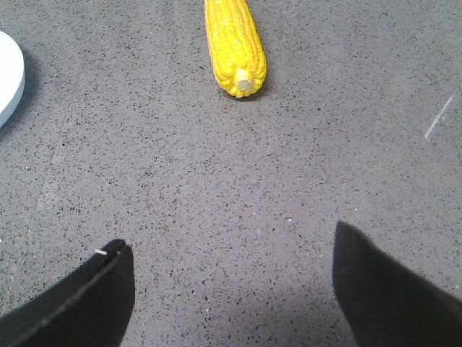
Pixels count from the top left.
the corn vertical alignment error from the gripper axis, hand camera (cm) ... up: 5.3
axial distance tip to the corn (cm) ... 23.6
